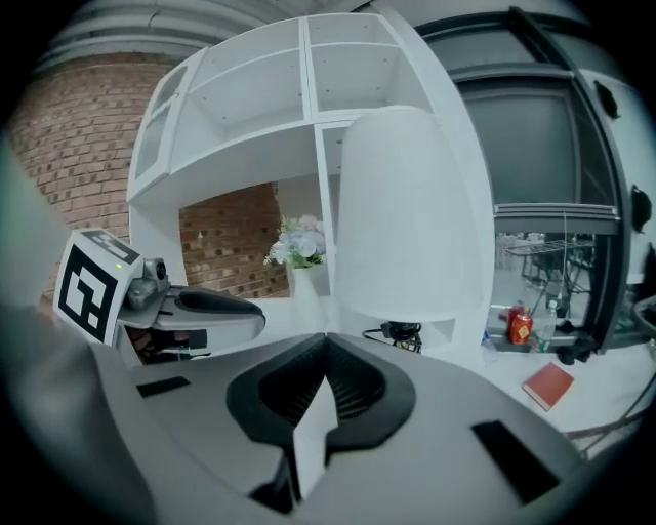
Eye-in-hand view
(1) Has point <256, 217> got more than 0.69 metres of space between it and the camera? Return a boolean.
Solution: true
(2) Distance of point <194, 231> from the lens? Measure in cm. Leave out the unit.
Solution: 65.9
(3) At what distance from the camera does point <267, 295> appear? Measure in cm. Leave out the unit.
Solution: 98.4
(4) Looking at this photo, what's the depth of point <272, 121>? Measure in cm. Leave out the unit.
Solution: 46.5
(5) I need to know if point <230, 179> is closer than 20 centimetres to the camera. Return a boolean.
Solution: false
